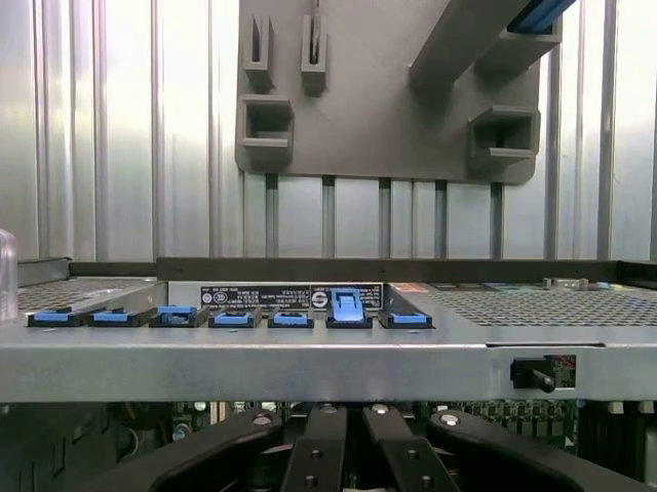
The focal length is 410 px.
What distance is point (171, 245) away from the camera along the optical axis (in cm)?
28.0

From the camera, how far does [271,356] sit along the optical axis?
0.12 m

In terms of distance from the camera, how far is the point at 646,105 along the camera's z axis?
28.9 cm

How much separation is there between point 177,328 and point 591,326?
0.14 meters

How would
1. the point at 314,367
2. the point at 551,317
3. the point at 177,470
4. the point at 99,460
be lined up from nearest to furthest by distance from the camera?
the point at 177,470
the point at 314,367
the point at 551,317
the point at 99,460

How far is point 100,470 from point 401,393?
0.17 meters

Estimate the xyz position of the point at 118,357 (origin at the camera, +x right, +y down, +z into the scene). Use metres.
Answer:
(-0.060, 0.031, 0.115)

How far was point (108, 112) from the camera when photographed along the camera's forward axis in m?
0.28

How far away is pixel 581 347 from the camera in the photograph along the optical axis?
0.391 ft

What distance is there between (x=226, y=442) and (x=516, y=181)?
26.4 centimetres

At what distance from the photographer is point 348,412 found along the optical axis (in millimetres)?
117

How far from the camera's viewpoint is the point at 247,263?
0.27 m

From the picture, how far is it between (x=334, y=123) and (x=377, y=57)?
0.05m

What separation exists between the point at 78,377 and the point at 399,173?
0.22 metres

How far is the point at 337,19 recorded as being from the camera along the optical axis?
0.27 meters

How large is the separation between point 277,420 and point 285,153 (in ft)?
0.60

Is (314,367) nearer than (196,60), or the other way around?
(314,367)

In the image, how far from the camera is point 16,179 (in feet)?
0.90

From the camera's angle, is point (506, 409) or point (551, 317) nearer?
point (551, 317)

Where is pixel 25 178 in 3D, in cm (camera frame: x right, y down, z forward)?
(-20.7, -4.9, 27.4)

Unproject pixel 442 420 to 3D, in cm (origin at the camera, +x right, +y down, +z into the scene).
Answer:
(3.0, 4.4, 10.4)

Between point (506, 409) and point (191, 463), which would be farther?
point (506, 409)

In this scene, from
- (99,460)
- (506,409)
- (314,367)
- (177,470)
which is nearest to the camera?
(177,470)
